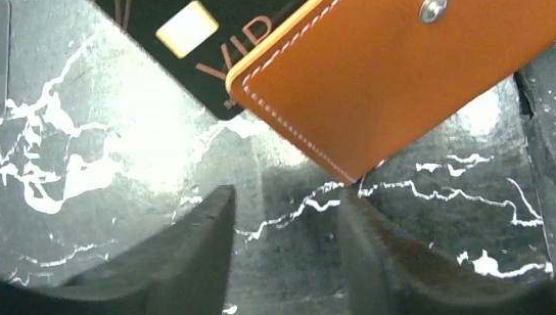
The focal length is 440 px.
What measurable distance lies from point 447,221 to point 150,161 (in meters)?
0.124

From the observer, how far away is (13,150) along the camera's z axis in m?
0.208

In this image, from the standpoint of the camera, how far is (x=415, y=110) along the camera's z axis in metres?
0.135

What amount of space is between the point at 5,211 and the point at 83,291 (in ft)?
0.586

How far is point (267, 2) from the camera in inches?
3.74

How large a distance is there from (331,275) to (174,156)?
0.082 metres

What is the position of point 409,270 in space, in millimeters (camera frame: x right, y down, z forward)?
(24, 20, 79)

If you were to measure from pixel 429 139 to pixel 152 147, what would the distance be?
0.376ft

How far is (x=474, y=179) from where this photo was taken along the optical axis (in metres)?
0.163

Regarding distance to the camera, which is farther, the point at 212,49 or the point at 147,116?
the point at 147,116

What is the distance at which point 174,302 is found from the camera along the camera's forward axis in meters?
0.083

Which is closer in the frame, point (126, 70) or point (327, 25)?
point (327, 25)

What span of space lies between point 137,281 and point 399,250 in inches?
2.02

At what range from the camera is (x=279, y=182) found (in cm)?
18.0

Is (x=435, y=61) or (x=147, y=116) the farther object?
(x=147, y=116)

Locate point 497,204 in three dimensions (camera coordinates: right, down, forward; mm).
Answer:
(82, 17, 162)

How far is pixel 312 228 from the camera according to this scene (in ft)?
0.586

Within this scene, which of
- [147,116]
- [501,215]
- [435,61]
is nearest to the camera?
[435,61]

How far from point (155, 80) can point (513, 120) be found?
0.143m

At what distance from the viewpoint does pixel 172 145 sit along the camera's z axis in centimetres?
19.0

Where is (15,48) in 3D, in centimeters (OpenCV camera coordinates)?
(-12.1, -5.0, 20.4)

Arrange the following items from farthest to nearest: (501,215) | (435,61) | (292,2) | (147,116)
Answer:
1. (147,116)
2. (501,215)
3. (435,61)
4. (292,2)

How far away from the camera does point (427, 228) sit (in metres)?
0.169
